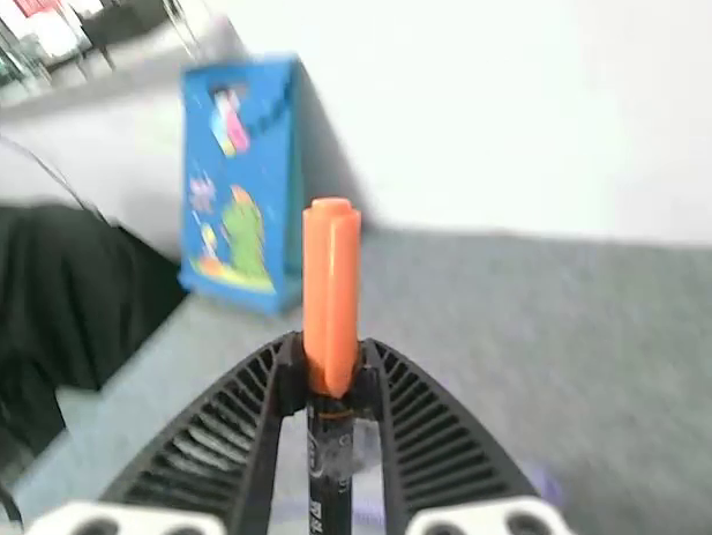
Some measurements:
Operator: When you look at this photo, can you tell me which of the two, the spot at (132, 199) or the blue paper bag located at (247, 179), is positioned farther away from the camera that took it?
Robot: spot at (132, 199)
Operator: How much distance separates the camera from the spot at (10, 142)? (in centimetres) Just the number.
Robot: 117.4
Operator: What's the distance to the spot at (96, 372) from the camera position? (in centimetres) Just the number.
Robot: 88.7
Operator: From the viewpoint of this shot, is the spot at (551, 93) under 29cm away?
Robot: No.
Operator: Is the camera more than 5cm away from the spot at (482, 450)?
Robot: Yes.
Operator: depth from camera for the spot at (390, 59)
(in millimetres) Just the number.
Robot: 475
